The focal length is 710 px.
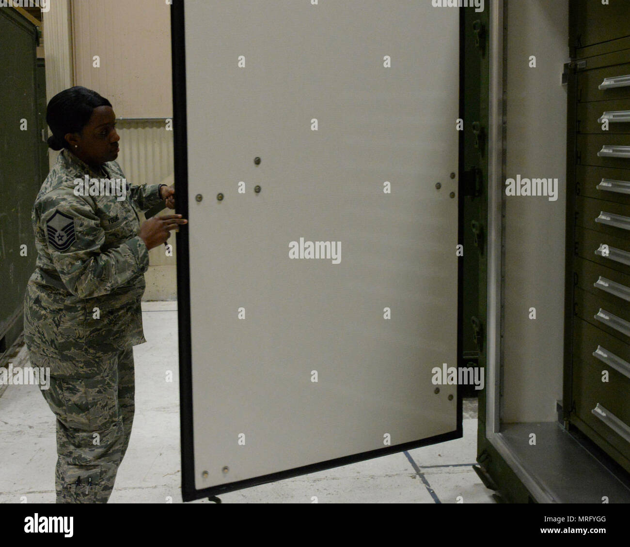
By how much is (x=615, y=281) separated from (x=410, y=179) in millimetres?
870

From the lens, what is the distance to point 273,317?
103 inches

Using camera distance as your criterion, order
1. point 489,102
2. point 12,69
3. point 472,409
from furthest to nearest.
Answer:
1. point 12,69
2. point 472,409
3. point 489,102

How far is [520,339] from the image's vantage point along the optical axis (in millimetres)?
3090

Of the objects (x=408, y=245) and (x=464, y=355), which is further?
(x=464, y=355)

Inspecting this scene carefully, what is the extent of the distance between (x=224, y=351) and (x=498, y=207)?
1.28 meters

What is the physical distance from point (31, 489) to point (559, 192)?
8.91 ft

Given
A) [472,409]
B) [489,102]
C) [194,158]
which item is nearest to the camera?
[194,158]

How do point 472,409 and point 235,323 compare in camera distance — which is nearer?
point 235,323

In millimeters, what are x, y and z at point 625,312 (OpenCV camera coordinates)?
(1160, 146, 2672)

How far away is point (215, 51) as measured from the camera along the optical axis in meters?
2.41

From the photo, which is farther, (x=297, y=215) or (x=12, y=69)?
(x=12, y=69)

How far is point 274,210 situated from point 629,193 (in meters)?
1.26

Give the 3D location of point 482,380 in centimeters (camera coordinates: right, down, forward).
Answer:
(73, 46, 310)

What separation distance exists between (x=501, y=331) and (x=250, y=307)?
1.13 m

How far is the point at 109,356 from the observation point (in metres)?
2.56

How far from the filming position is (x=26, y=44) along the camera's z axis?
19.1 feet

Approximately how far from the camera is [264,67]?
8.18 ft

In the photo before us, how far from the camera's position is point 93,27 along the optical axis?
6797 mm

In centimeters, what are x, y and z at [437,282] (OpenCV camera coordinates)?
(50, 4, 288)

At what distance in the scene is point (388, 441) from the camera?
2879 millimetres

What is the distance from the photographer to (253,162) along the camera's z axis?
251 centimetres

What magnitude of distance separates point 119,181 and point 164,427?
75.7 inches
